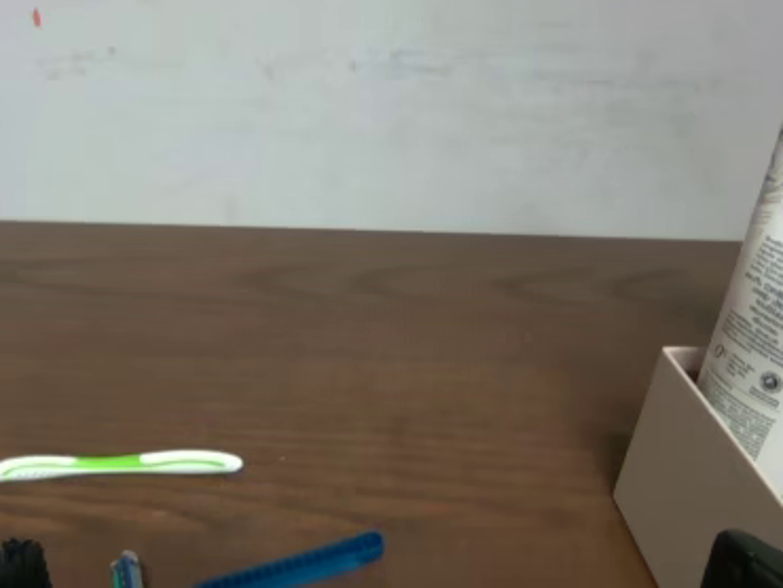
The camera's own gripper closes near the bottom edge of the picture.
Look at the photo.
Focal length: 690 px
Do you need to move left to be aligned with the blue razor seen at column 263, row 580? Write 1 for yes and 0 for no.
1
Quick check: fingertips to the blue razor seen at column 263, row 580, along the approach axis, how far? In m, please. Round it.
0.14 meters forward.
